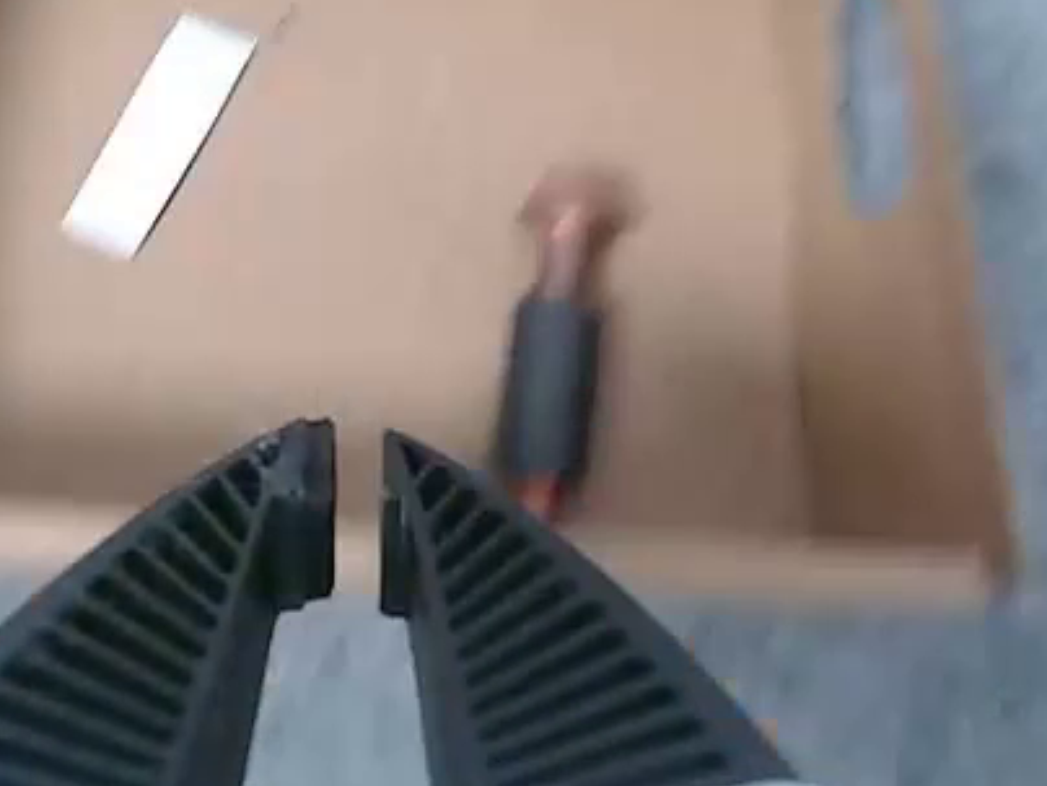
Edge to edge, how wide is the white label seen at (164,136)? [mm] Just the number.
19
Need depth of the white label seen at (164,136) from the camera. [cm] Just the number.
24.3
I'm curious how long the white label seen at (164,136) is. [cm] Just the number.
5.5
